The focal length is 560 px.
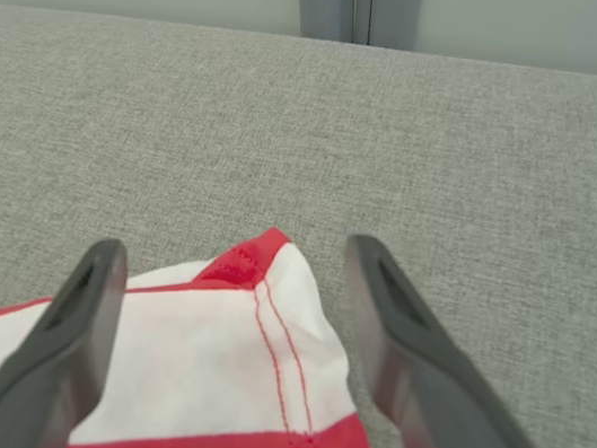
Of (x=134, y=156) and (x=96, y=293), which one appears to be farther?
(x=134, y=156)

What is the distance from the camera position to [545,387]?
147 millimetres

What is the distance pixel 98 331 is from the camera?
8.5 cm

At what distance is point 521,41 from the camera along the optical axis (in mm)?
500

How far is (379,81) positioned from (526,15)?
1.074 feet

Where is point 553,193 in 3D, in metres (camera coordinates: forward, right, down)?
(0.181, 0.076, -0.009)

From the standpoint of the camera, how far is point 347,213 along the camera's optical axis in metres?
0.177

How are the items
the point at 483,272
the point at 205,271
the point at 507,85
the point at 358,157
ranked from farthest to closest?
1. the point at 507,85
2. the point at 358,157
3. the point at 483,272
4. the point at 205,271

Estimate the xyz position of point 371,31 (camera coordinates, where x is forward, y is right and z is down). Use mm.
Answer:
(527, 67, -179)

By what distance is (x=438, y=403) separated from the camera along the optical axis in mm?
77

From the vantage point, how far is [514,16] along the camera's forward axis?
0.481 metres

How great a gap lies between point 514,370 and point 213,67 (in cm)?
15.1

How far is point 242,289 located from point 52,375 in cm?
6.9

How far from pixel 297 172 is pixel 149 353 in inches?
3.21

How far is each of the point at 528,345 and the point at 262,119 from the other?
0.364 ft

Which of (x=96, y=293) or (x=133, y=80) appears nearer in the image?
(x=96, y=293)

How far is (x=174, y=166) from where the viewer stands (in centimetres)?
18.9

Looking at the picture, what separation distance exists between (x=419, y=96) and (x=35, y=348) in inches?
6.61

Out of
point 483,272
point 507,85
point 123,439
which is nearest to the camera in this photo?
point 123,439

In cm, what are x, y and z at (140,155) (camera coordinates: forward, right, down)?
(19.2, -5.6, -2.4)

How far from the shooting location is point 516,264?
16.7cm

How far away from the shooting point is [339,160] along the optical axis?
7.47 inches

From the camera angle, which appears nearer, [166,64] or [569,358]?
[569,358]
